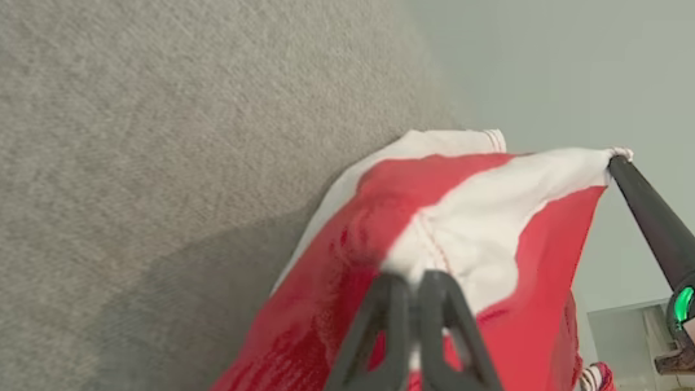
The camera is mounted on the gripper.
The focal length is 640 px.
<question>Point 96,223 is how far from the camera, in m?</question>
<answer>About 0.128 meters.</answer>
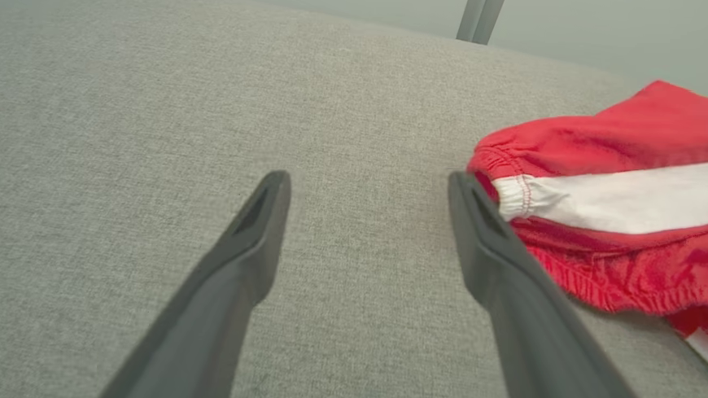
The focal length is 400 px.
<question>Point 355,85 is how far from the camera, in m?</question>
<answer>About 0.310 meters.</answer>
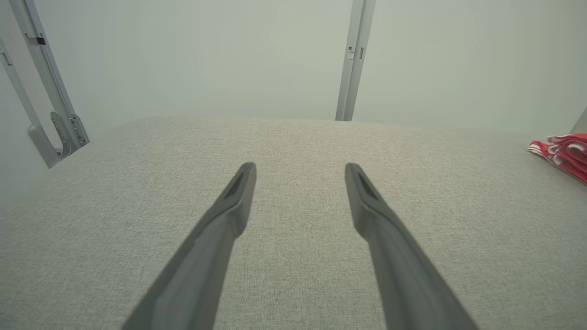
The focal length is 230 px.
<question>Point 352,61 is how far from the camera, in m?</question>
<answer>About 0.752 meters.</answer>
